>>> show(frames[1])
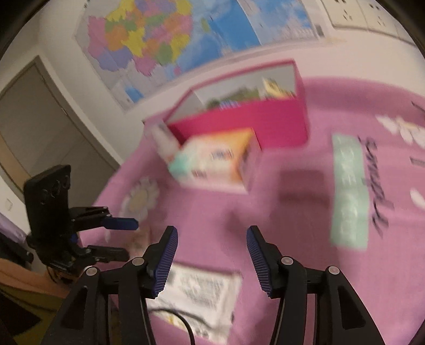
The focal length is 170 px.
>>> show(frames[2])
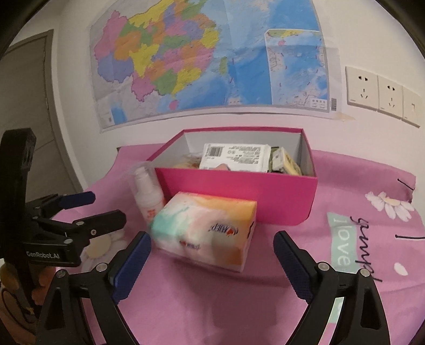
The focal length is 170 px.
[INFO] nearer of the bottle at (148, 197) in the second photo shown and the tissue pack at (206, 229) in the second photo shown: The tissue pack.
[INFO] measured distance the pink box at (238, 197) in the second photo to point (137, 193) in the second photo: 14.6 cm.
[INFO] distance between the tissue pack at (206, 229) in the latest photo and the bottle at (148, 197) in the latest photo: 9.9 cm.
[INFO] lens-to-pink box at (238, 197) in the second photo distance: 22.6 cm.
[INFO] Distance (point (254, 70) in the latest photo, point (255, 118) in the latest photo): 11.8 cm.
